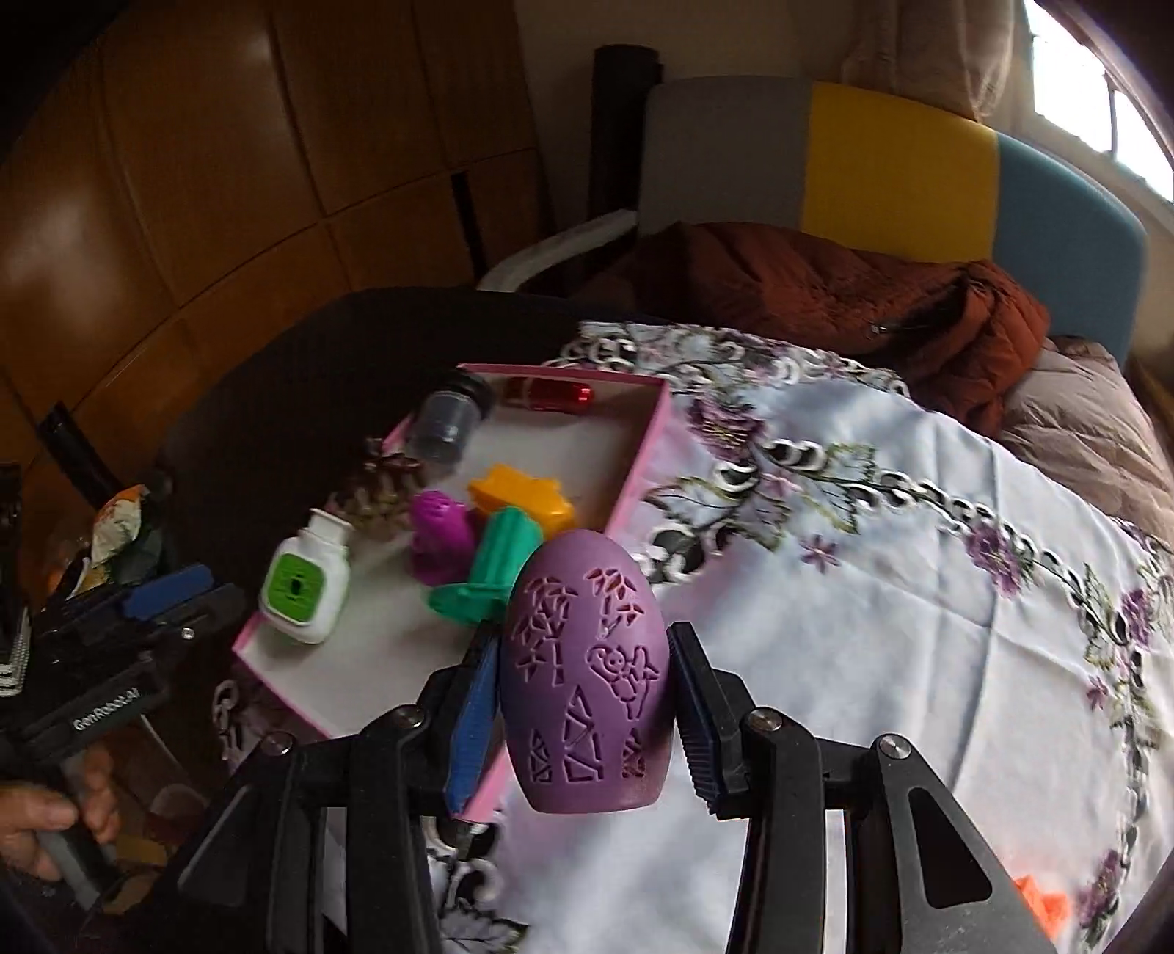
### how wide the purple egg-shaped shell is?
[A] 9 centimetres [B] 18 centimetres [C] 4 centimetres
[C] 4 centimetres

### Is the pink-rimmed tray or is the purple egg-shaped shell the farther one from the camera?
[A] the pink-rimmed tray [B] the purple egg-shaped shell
[A] the pink-rimmed tray

